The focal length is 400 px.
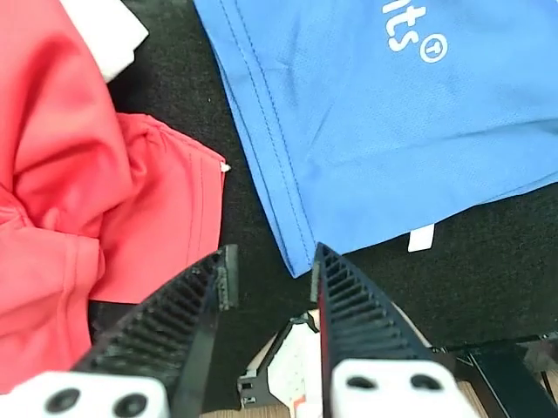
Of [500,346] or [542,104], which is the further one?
[500,346]

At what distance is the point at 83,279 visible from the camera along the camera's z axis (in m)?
0.22

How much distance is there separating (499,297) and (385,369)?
0.764 ft

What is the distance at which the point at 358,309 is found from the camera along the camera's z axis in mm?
102

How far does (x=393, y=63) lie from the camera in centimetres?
19.9

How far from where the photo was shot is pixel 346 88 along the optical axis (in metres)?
0.20

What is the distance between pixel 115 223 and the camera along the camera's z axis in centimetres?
22.7

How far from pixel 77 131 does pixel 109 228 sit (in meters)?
0.08

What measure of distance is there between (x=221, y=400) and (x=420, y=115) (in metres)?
0.24

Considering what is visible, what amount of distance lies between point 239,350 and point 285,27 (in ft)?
0.69

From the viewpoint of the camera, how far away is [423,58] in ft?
0.65

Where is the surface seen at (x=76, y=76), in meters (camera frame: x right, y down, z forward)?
(-0.077, -0.050, 0.158)

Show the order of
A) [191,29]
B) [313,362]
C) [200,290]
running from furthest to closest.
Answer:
[313,362], [191,29], [200,290]

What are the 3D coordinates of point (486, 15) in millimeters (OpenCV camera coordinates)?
(104, -90, 190)

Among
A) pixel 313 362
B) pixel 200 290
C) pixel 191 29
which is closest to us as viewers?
pixel 200 290

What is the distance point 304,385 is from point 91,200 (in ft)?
0.62

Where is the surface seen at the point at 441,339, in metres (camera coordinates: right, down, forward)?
(0.122, 0.097, 0.283)

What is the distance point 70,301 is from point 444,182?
0.22 metres

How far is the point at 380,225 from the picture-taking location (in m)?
0.23

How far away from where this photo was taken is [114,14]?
17.4 cm

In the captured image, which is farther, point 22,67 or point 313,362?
point 313,362

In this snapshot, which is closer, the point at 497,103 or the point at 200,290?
the point at 200,290

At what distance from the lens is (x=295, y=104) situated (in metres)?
0.20
